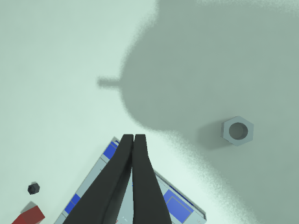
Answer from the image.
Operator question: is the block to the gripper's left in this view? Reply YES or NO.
YES
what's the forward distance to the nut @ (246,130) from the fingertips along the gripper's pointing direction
2.9 inches
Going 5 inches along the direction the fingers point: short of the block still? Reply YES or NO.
NO
